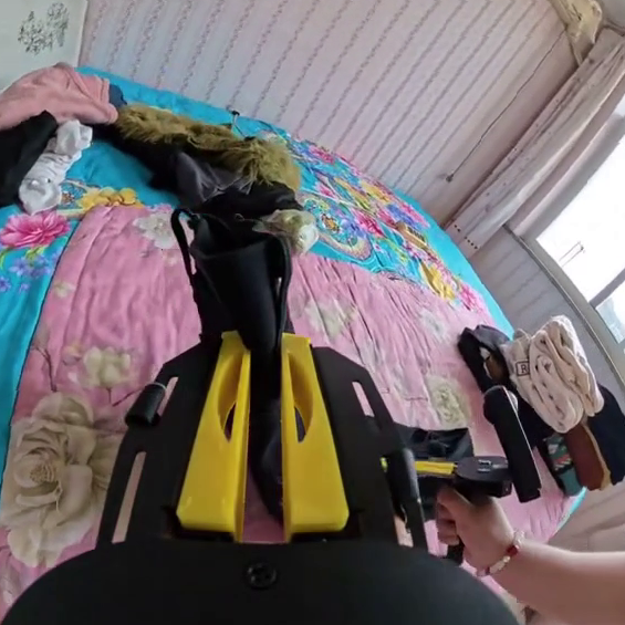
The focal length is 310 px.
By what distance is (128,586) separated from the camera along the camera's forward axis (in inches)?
1.37

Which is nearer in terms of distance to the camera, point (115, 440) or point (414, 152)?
point (115, 440)

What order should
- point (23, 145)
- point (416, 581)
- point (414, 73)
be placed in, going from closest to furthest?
point (416, 581) < point (23, 145) < point (414, 73)

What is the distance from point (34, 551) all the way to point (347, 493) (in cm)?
29.4

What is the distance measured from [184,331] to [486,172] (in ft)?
7.614

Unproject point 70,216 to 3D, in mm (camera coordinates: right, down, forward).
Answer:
(-411, -174, 418)

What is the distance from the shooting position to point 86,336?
30.8 centimetres

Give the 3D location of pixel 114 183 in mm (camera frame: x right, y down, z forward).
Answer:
(-404, -279, 533)

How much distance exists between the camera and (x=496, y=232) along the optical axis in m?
1.985

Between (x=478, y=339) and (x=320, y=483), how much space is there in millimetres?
890

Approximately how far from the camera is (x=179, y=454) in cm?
6.8

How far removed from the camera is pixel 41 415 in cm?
22.9

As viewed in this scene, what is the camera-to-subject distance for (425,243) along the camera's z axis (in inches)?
52.43

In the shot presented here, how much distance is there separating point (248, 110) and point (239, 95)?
0.088m

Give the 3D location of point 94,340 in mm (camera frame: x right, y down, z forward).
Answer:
(-259, 31, 311)

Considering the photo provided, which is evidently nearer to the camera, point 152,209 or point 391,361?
point 152,209

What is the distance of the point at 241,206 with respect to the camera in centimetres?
60.3

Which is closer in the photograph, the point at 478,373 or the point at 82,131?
the point at 82,131

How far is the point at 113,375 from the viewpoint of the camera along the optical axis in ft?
0.990

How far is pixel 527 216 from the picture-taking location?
70.76 inches

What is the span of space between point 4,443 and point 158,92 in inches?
57.41

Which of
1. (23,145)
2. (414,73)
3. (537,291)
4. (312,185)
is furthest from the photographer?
(537,291)

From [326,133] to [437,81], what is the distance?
2.362ft
